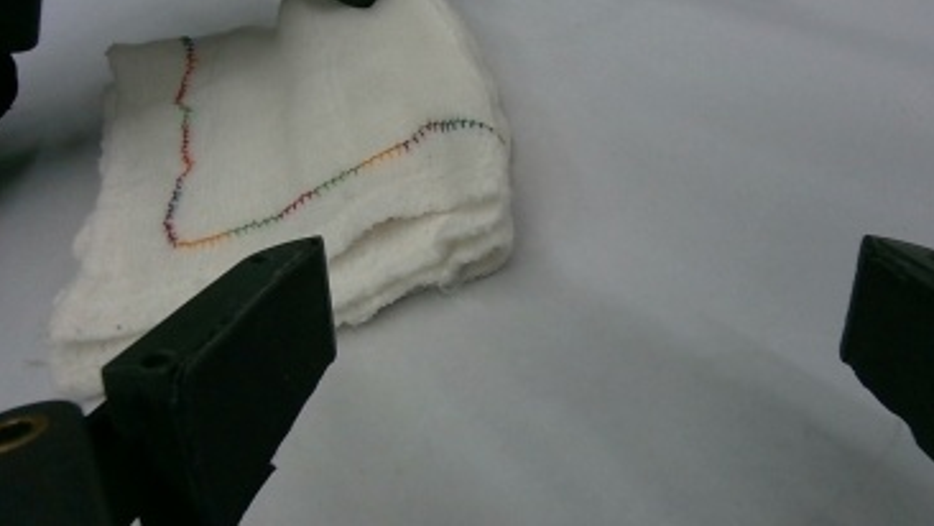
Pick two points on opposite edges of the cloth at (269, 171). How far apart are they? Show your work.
True span ≈ 14.0 cm
Edge pixels: (74, 245), (495, 88)
Span in pixels = √((495 - 74)² + (245 - 88)²) = 449 px
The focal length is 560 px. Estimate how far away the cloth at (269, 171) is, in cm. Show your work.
Depth = focal length · true span / span in pixels = 560 · 14.0 / 449 = 17.5 cm
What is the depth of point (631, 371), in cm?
13.0
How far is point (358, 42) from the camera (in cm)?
18.9
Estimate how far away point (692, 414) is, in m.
0.121
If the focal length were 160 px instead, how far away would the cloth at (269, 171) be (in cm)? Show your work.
Depth = focal length · true span / span in pixels = 160 · 14.0 / 449 = 5.0 cm
